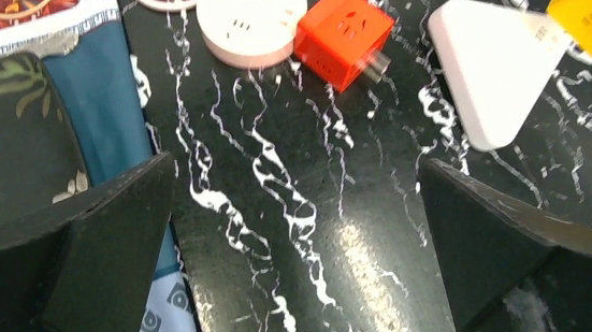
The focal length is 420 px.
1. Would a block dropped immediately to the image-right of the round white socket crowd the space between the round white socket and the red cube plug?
Yes
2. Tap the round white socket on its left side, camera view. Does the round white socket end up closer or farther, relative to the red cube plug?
Closer
